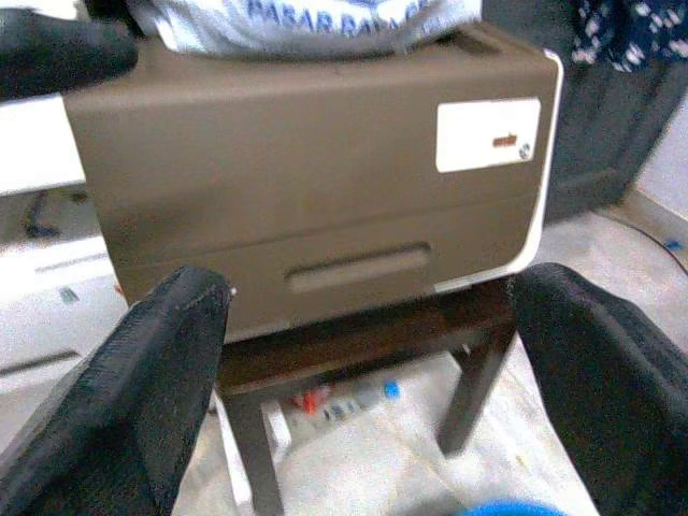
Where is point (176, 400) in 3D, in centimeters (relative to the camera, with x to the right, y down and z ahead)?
(-2.8, 2.5, 7.3)

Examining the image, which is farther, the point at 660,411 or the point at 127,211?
the point at 127,211

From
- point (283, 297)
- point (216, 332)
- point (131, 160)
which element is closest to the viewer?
point (216, 332)

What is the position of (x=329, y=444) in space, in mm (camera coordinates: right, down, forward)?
(-25, 354, 813)

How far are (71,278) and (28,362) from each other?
151 millimetres

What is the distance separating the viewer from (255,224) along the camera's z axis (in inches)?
12.66

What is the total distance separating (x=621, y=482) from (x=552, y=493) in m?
0.86

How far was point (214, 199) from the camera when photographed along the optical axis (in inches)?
12.08

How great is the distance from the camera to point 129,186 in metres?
0.29

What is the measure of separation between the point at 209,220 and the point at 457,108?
204 mm

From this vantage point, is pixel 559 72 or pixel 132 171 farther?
pixel 559 72

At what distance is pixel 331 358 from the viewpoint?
1.528 ft

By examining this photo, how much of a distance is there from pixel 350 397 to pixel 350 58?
2.193 ft

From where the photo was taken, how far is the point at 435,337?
492 millimetres

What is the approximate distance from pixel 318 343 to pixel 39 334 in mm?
362

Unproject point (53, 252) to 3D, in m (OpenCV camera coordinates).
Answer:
(-0.345, -0.002, 0.522)

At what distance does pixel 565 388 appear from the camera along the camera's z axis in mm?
82

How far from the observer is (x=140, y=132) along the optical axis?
27.9 centimetres

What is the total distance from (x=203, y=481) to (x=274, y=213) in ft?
2.11

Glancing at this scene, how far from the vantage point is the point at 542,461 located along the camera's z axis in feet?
2.63

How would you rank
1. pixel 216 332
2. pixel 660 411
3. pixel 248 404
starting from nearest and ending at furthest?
pixel 660 411, pixel 216 332, pixel 248 404

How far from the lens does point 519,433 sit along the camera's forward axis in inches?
32.99
